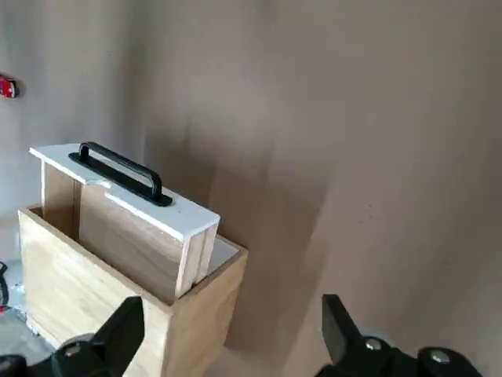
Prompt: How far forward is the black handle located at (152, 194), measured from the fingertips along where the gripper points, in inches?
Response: 10.4 in forward.

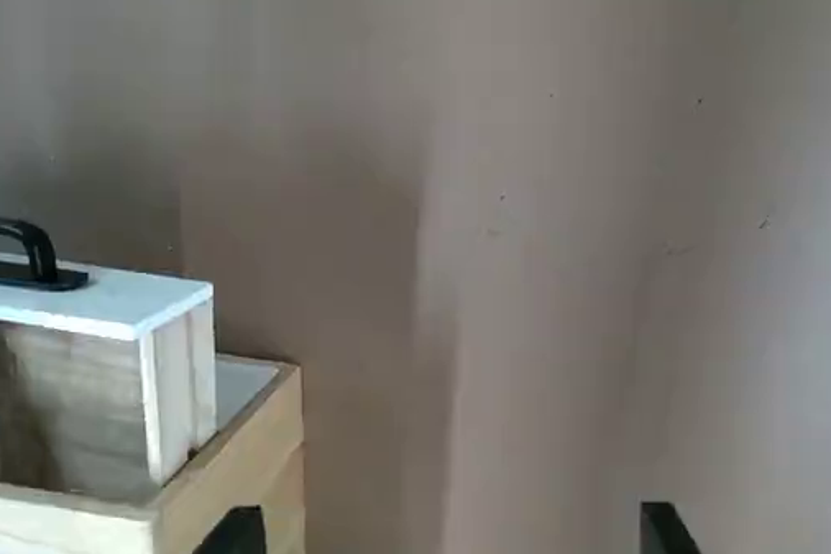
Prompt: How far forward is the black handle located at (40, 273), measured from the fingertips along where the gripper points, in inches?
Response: 8.8 in forward.

